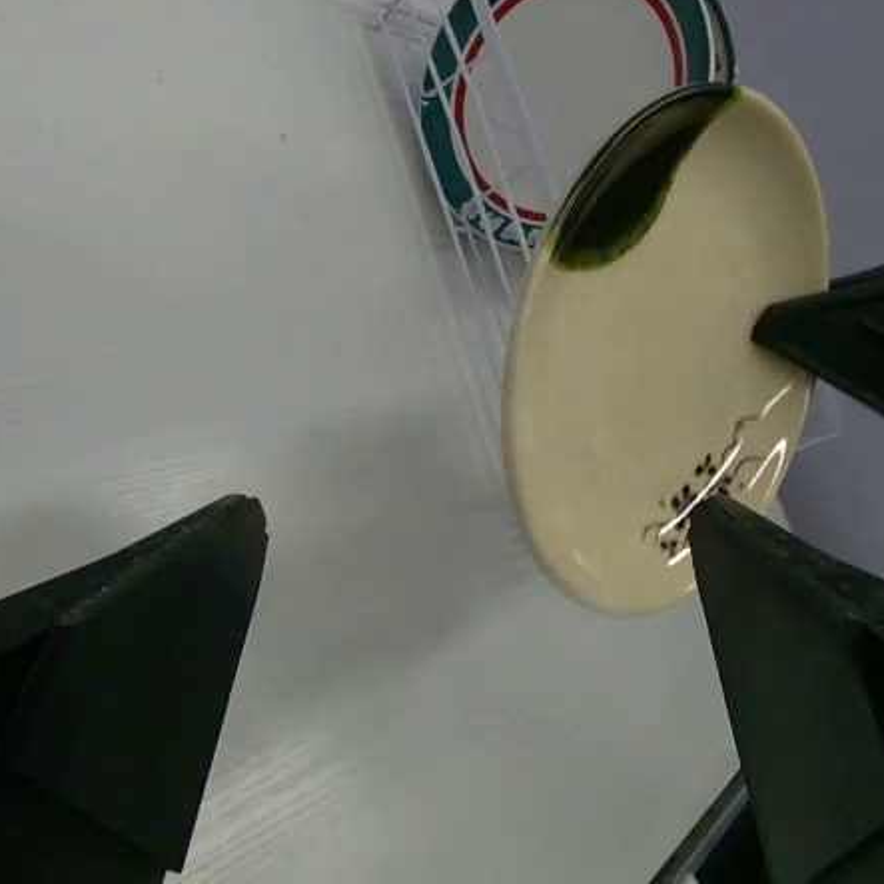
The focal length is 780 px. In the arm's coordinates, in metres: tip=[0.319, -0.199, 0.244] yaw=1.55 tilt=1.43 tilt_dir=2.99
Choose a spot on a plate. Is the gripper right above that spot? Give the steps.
Plate: at (645, 404)
Where the gripper would land: (84, 666)
Error right in the picture: about 0.071 m
Error up in the picture: about 0.052 m
Picture right, in the arm's axes = (cos(yaw), sin(yaw)) = (cos(1.55), sin(1.55)) = (0.021, 1.000)
Picture up, in the arm's axes = (-sin(yaw), cos(yaw)) = (-1.000, 0.021)
Move = error right * picture right + error up * picture up = 0.071 * (0.021, 1.000) + 0.052 * (-1.000, 0.021) = (-0.051, 0.072) m
Goal = tip + move = (0.319, -0.199) + (-0.051, 0.072) = (0.268, -0.127) m
Length of the move = sqrt((-0.051)^2 + 0.072^2) = 0.088 m
Lined up (within 0.02 m)? 0.088 >= 0.02, so no
